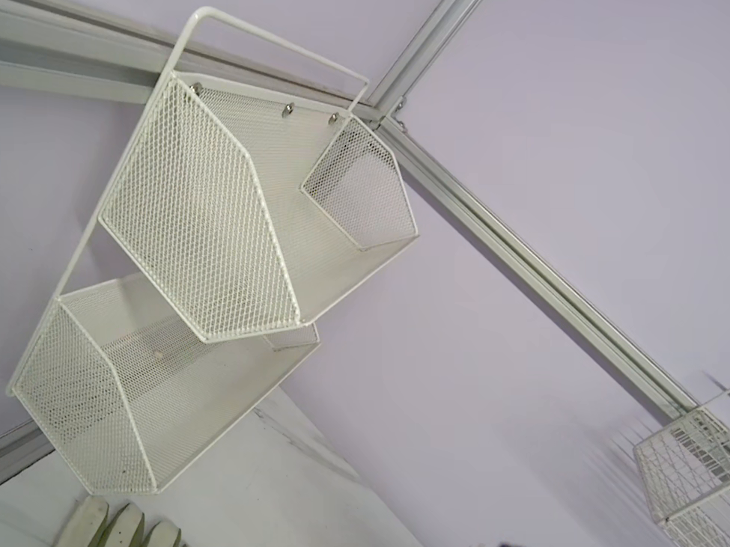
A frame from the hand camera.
Compute the depth of point (142, 480) in camera coordinates. (Unit: centimetres) Reply in plain English.
In camera coordinates, point (142, 480) has a depth of 31.8 cm.
I'm trying to tell which is farther from the camera, point (125, 509) or point (582, 93). Reply in plain English.
Of point (125, 509) and point (582, 93), the one with the larger depth is point (582, 93).
Can you estimate how far point (529, 126) is from point (702, 191)? (Unit: centimetres) Reply in plain English.
Measured in 3D, the distance from point (702, 191) to point (529, 126) is 18.6 cm.
Report the depth value at point (529, 126). (Unit: centimetres) Reply in plain English.
The range from the camera to point (529, 126) is 67.7 cm.
Give me the depth of point (390, 46). (Unit: centimetres) Reply in plain English.
The photo places point (390, 46) at a depth of 63.8 cm.
Along the viewing direction, how far away is point (377, 86)? (Unit: centimetres) Reply in plain English.
Relative to the camera, point (377, 86) sits at a depth of 69.5 cm.
Checking: how far is point (702, 191) from my camera right now? (Unit: centimetres) Reply in plain English.
The scene depth at point (702, 191) is 64.7 cm.
how far is it point (142, 480) to point (582, 93)
(Unit: centimetres) Reply in plain English.
Straight-line distance, point (142, 480) to point (582, 93): 61.2 cm.
